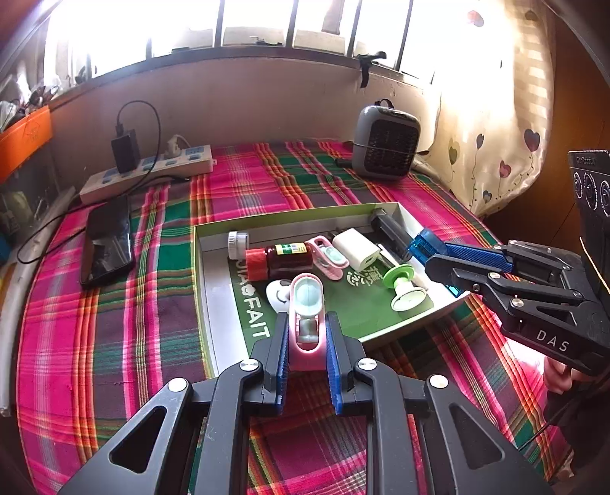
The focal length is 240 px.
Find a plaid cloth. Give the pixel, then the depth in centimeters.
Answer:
(114, 342), 14.5 centimeters

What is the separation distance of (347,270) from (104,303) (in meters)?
0.252

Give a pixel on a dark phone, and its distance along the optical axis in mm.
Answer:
(108,243), 205 mm

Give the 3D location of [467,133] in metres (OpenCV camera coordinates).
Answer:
(0.419, -0.323, 0.430)

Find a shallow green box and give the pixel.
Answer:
[200, 289]

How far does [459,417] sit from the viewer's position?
0.049 m

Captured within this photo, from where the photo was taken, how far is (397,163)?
0.367 m

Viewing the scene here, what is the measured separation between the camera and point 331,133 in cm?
49.3

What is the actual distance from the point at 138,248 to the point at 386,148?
391 mm

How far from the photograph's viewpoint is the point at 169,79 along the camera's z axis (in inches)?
11.24

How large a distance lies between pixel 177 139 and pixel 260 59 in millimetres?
223

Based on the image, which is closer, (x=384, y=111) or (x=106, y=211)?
(x=106, y=211)

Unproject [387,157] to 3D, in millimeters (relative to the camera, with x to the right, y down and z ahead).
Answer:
(143, -174, 358)

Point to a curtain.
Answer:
[503,114]

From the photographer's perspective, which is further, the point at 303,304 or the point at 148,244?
the point at 148,244

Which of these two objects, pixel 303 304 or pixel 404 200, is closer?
pixel 303 304

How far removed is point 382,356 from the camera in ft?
0.574

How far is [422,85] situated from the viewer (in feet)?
1.467

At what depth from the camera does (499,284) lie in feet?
0.306

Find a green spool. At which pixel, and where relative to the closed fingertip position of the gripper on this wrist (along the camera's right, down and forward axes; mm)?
[400, 284], offset (86, -12, 67)

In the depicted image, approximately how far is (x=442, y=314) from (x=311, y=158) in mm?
359

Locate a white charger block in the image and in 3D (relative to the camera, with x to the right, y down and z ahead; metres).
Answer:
(356, 249), at (0.051, -0.009, 0.225)

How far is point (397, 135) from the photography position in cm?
33.1
